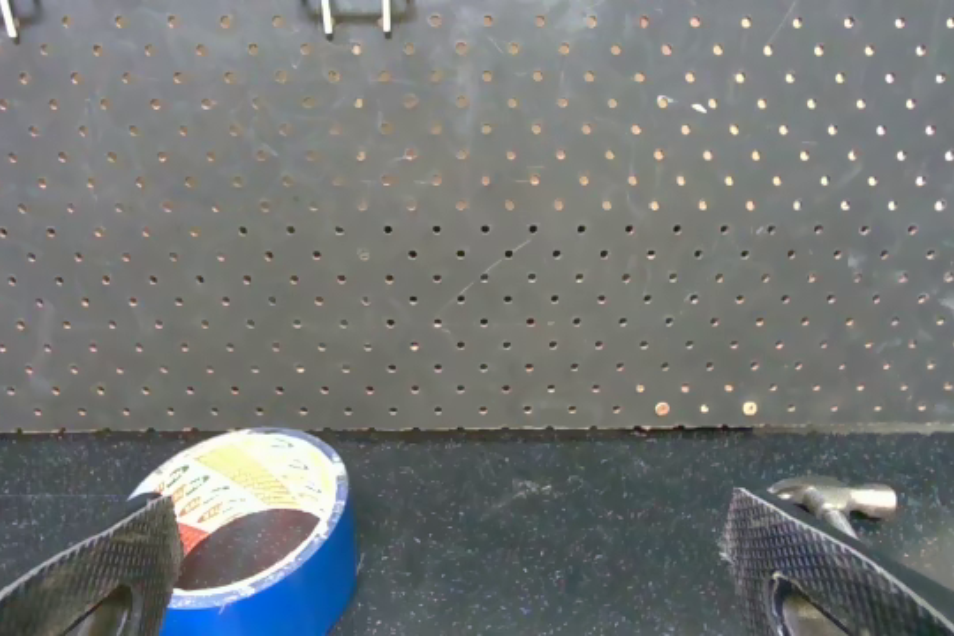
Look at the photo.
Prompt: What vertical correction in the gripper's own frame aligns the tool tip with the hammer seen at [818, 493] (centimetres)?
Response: Go 12.9 centimetres down.

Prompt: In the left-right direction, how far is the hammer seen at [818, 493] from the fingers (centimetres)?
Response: About 17.3 centimetres right.

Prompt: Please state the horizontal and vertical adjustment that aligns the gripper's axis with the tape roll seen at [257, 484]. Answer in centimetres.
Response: You'd move 9.3 centimetres left and 11.8 centimetres down.

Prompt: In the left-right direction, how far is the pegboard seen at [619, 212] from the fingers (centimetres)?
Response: About 8.2 centimetres right.

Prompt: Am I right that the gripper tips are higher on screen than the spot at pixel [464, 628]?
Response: Yes.

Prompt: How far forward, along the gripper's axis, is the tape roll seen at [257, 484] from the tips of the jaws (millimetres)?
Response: 124 millimetres forward.

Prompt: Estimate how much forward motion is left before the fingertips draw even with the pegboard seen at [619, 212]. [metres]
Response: Approximately 0.221 metres.

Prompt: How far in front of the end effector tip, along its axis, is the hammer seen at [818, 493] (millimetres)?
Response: That'd be 135 millimetres.

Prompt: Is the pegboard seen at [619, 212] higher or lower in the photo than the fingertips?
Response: The pegboard seen at [619, 212] is higher in the photo.

